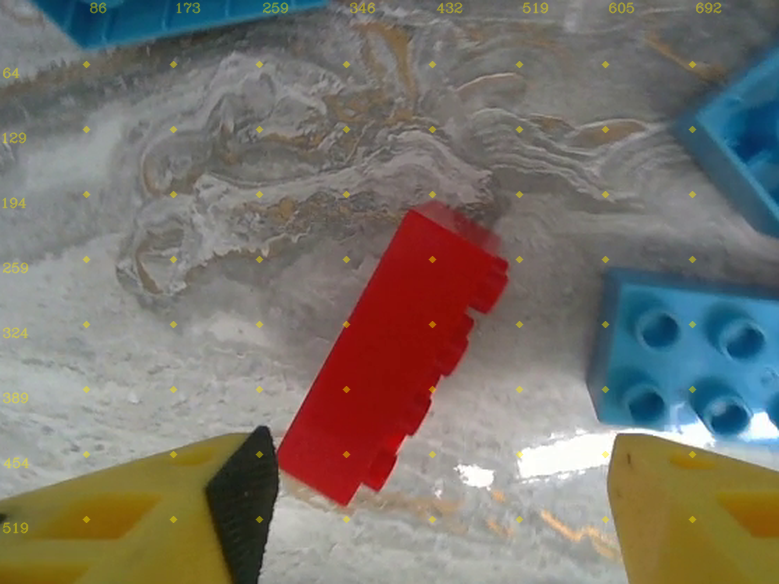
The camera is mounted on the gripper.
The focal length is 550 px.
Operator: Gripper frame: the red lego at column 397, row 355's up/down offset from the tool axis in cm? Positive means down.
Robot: -0.7
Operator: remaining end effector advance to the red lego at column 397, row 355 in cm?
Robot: 2.1
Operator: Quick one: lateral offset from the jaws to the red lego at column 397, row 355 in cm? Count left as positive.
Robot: +0.8
